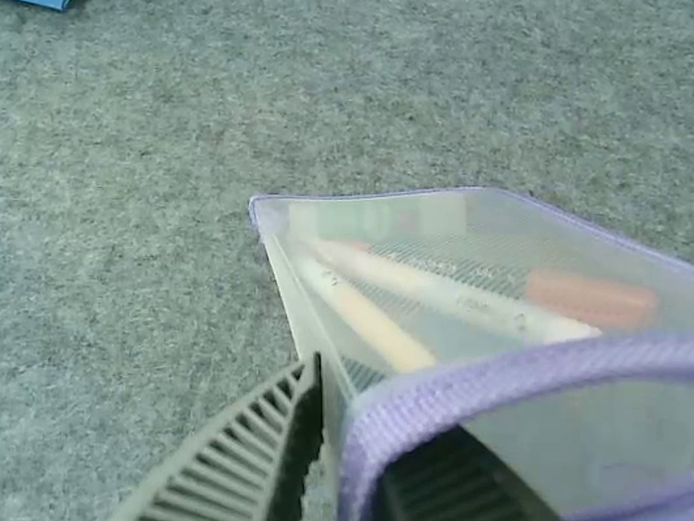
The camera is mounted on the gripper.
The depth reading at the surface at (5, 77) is 32.7 cm.
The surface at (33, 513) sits 23.6 cm from the camera.
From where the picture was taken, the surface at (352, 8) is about 35.8 cm away.
